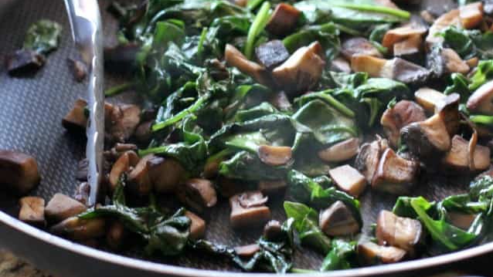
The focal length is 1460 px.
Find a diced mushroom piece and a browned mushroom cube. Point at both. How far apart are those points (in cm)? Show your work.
Diced mushroom piece: pixel (390, 69), depth: about 67.2 cm
Browned mushroom cube: pixel (300, 69), depth: about 66.6 cm
Difference across the image: about 4.1 cm
Depth difference = 67.2 - 66.6 = 0.6 cm
Straight-line distance = sqrt(difference across the image^2 + depth difference^2) = sqrt(4.1^2 + 0.6^2) = 4.1 cm
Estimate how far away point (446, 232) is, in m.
0.59
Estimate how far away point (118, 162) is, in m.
0.62
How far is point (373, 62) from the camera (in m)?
0.68
